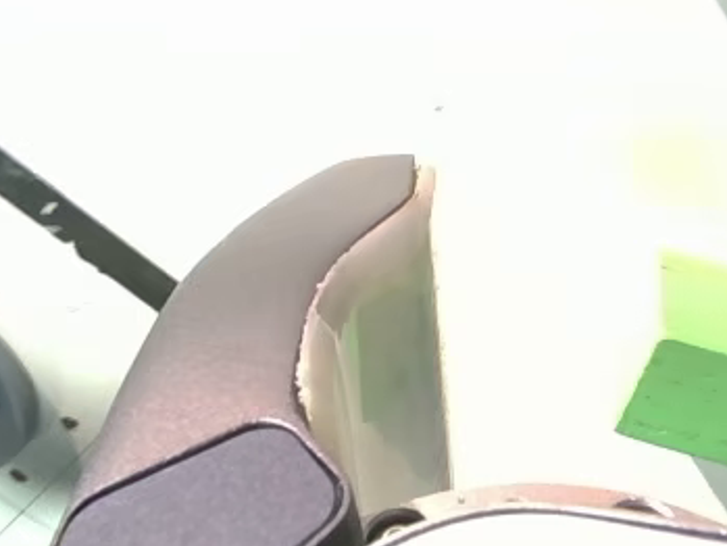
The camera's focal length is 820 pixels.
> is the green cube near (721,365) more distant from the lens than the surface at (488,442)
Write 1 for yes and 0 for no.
0
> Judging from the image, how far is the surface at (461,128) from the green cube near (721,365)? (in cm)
approximately 9.3 cm
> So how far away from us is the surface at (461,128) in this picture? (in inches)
approximately 8.9 in
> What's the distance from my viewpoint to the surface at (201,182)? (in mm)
approximately 263 mm
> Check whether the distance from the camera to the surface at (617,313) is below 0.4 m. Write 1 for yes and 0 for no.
1
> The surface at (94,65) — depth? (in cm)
approximately 24.8 cm
